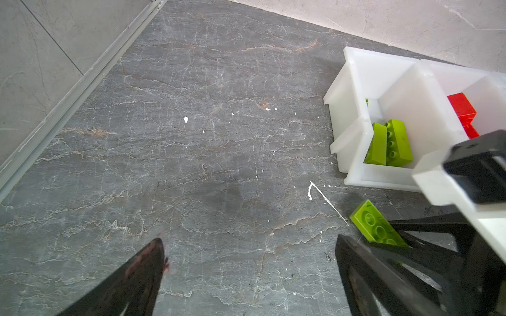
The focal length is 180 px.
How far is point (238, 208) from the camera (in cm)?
22.2
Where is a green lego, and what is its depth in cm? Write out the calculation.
Pixel: (375, 227)
Edge pixels: (367, 240), (388, 222)
Span in the image = √((388 - 367)² + (240 - 222)²) = 28 px
True span ≈ 3.4 cm
Distance from the camera = focal length · true span / span in the image = 180 · 3.4 / 28 = 21.9 cm
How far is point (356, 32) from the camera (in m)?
0.447
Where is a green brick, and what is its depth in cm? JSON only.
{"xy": [376, 153], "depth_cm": 24.0}
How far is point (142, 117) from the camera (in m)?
0.260
